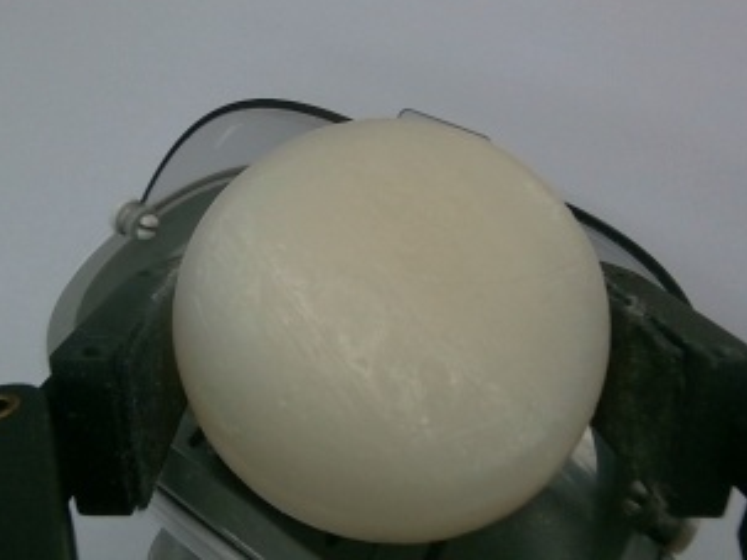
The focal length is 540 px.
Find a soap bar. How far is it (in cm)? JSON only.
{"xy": [390, 321], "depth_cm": 7.0}
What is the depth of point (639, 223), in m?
0.161
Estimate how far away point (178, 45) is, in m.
0.233
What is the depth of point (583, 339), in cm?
7.3
